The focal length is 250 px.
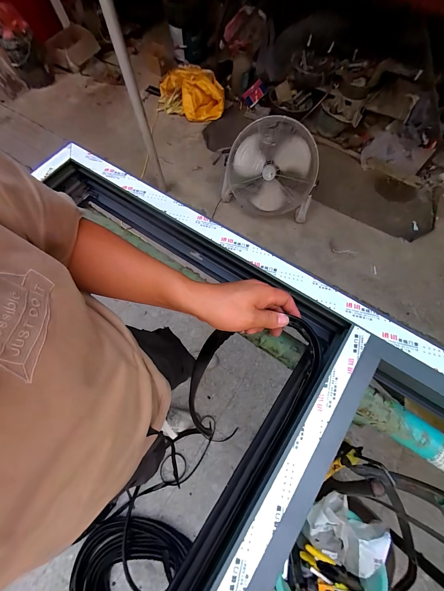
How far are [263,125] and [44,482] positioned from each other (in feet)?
5.32

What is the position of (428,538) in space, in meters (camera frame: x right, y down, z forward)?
(0.975, 1.151, 1.130)

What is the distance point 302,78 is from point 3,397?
2.50 meters

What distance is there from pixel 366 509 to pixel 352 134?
238.8 cm

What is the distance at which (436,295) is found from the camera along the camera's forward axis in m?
1.53

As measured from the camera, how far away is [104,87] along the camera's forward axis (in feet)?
6.85

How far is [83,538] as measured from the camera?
1087mm

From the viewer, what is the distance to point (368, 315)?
1.134ft

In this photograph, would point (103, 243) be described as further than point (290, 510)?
Yes

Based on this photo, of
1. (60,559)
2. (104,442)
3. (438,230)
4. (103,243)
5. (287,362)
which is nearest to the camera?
(104,442)

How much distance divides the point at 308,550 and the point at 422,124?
261.2 centimetres

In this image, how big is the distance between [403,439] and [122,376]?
0.42 metres

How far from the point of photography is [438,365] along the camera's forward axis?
0.32m

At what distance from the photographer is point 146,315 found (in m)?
1.54

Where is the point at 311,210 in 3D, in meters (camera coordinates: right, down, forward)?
(0.632, -0.594, 1.747)

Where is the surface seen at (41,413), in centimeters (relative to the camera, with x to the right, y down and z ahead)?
(-15.4, 10.1, 20.7)

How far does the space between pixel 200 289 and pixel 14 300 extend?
197 millimetres

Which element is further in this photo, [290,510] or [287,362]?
[287,362]

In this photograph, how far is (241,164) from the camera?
1526 mm

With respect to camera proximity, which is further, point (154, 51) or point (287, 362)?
point (154, 51)

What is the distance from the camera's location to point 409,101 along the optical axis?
1.82 meters

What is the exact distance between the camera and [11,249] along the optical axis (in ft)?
0.64

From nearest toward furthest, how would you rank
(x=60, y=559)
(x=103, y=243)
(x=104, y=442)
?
(x=104, y=442) < (x=103, y=243) < (x=60, y=559)
